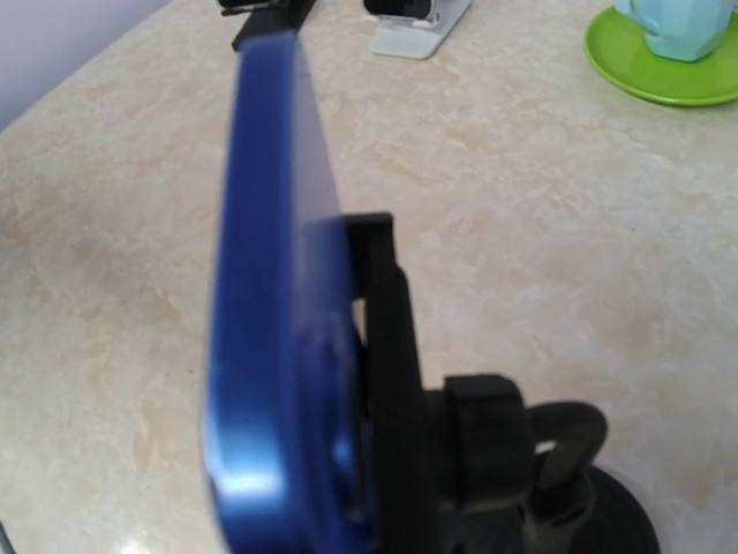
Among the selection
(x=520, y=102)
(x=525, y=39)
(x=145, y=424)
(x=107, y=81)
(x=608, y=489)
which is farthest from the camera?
(x=107, y=81)

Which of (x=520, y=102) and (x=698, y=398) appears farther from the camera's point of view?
(x=520, y=102)

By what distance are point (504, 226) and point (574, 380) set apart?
11.6 centimetres

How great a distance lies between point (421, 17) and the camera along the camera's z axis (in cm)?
48.4

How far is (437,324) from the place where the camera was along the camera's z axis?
35.0 centimetres

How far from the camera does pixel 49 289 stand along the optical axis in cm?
45.7

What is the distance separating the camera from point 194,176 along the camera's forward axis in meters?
0.49

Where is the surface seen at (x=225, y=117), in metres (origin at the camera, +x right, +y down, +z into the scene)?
(-0.129, -0.149, 0.530)

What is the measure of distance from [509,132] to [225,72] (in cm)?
31.0

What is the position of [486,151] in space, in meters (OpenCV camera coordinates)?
(0.090, -0.092, 0.423)

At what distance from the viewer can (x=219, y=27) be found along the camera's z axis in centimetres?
64.3

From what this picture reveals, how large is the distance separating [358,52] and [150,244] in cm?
26.2

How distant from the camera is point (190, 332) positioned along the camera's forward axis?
1.288 ft

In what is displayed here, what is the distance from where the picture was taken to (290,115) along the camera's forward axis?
70 mm

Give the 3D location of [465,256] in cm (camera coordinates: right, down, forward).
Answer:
(6.5, -1.3, 37.4)

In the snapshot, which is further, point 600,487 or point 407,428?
point 600,487

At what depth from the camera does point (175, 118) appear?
55.1 cm

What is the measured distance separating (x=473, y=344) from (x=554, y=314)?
0.167ft

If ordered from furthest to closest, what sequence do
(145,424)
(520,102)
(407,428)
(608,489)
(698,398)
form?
(520,102) > (145,424) > (698,398) > (608,489) > (407,428)

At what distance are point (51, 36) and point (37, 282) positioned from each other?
402 millimetres

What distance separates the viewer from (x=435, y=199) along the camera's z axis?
0.41m

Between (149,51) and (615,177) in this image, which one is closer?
(615,177)

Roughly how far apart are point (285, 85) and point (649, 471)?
279 millimetres
